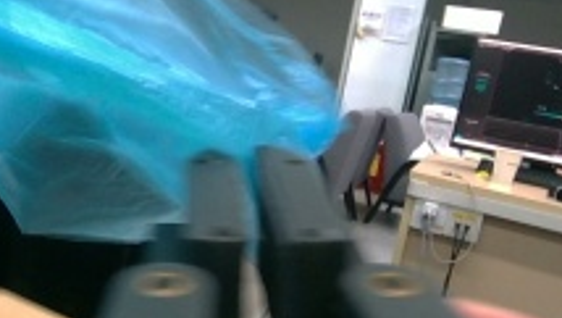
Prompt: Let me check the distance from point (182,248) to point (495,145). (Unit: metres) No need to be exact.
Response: About 2.0 m apart.

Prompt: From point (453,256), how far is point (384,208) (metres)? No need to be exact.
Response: ~2.5 m

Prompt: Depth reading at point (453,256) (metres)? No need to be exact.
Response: 1.6 m or so.

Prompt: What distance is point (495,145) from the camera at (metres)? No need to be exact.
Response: Estimated at 1.9 m.

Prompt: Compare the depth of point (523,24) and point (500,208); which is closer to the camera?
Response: Point (500,208), it seems.

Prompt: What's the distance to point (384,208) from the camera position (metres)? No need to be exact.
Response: That's 4.0 m.

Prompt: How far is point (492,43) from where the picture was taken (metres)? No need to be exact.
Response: 1.9 m or so.

